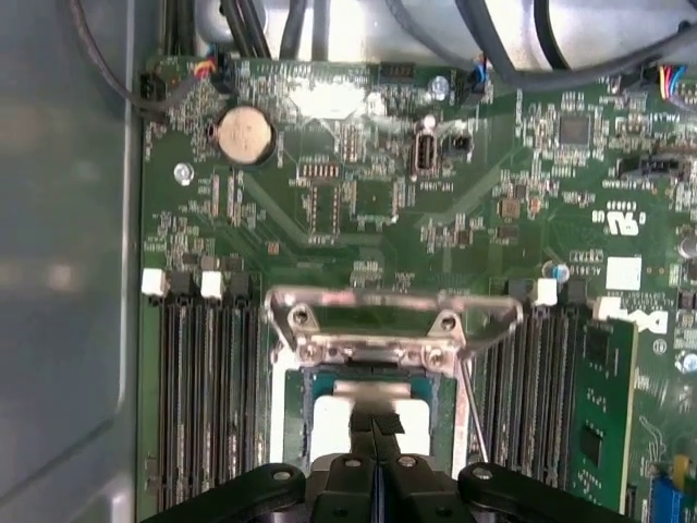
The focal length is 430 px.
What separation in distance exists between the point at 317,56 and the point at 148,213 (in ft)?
0.303

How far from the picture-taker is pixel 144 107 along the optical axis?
0.149 meters

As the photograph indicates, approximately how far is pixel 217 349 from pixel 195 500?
0.079 metres

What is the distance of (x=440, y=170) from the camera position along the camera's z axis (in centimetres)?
16.3

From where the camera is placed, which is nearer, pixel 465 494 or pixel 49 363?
pixel 465 494

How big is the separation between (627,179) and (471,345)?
87mm

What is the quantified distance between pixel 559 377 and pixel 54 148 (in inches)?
7.24

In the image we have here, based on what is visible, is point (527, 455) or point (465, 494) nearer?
point (465, 494)

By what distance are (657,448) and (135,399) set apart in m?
0.205

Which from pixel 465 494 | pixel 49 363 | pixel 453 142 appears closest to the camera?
pixel 465 494

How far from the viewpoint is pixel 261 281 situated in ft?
0.542

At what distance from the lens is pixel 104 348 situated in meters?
0.149

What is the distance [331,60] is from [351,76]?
21 mm

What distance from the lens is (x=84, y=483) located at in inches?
5.51

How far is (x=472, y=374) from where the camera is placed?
0.164 m

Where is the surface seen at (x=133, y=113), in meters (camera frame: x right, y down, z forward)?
(-0.079, -0.057, 0.159)

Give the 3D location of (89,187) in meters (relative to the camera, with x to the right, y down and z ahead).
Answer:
(-0.082, -0.026, 0.137)

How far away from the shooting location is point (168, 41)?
0.570 ft

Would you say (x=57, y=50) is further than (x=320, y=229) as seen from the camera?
No

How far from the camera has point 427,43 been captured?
17.4 centimetres

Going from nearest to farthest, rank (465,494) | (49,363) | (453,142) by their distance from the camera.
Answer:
(465,494), (49,363), (453,142)

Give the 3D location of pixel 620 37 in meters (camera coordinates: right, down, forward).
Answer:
(0.111, -0.093, 0.172)

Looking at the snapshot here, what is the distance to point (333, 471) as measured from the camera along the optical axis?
10.2 centimetres
